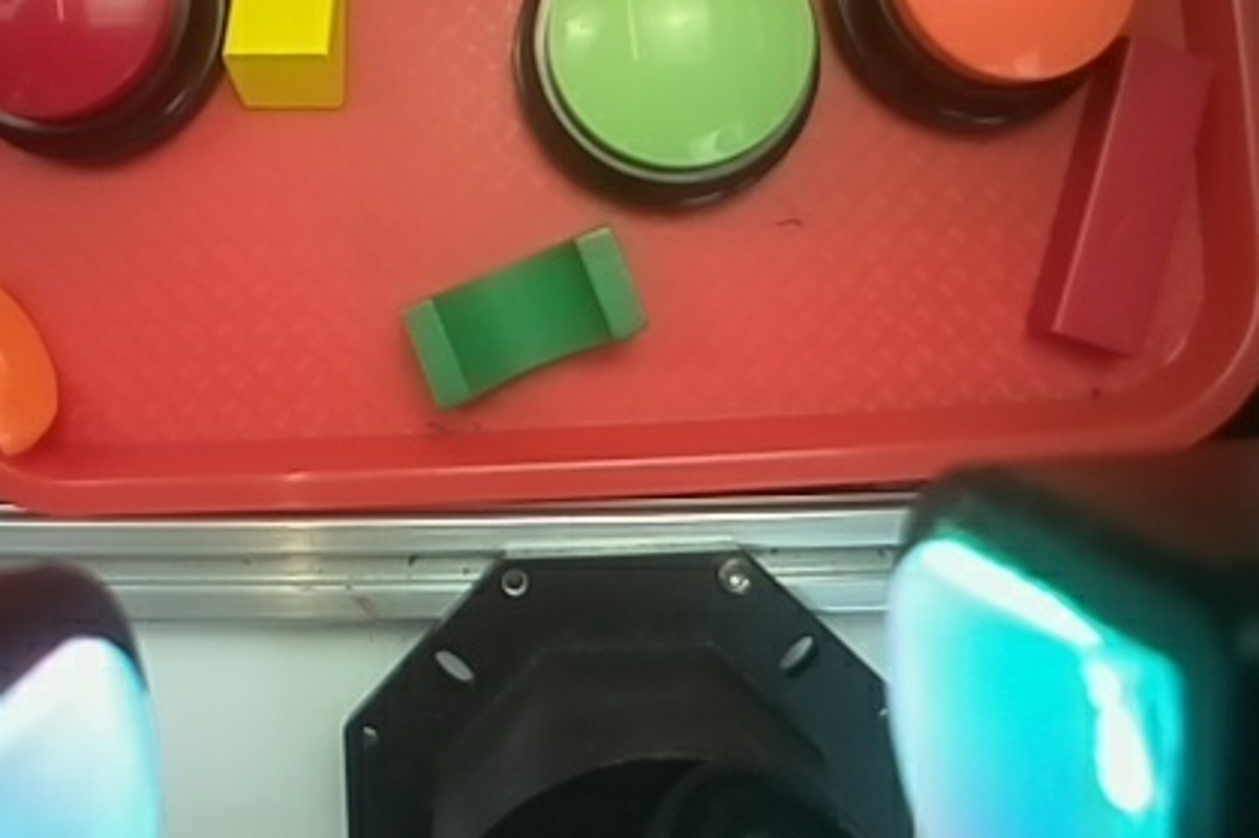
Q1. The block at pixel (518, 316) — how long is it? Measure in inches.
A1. 2.4 in

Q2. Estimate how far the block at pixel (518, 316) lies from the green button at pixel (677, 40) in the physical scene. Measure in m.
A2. 0.087 m

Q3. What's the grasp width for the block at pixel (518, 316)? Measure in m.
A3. 0.031 m

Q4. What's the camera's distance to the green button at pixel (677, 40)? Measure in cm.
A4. 26.3 cm

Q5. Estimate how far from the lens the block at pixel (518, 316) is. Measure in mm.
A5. 279 mm

